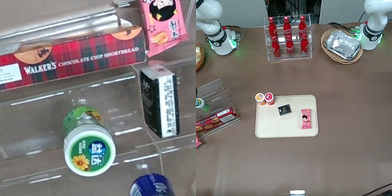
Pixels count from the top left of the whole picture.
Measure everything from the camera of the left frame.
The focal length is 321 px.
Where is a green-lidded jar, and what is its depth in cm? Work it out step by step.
Pixel: (90, 147)
Endpoints: (63, 141), (113, 141)
Apparent size = 113 - 63 = 50 px
Actual size ~ 5.2 cm
Depth = focal length * actual size / apparent size = 321 * 5.2 / 50 = 33.4 cm
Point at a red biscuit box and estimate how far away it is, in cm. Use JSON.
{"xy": [45, 64], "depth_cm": 36.8}
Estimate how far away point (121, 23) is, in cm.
46.1
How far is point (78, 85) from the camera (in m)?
0.476
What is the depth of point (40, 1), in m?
0.454
